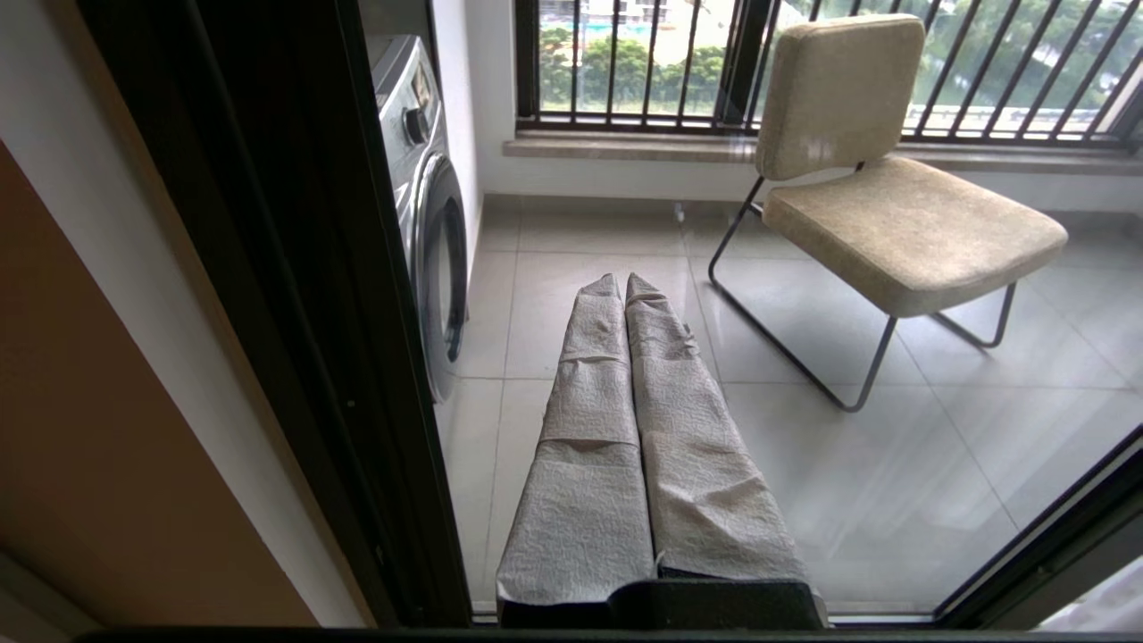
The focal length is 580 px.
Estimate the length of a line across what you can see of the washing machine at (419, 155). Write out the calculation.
Actual size ≈ 62.3 cm
Endpoints: (397, 36), (458, 359)
Apparent size = √((458 - 397)² + (359 - 36)²) = 329 px
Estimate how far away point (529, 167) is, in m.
2.00
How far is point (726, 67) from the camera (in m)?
1.89
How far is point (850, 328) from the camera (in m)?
1.71
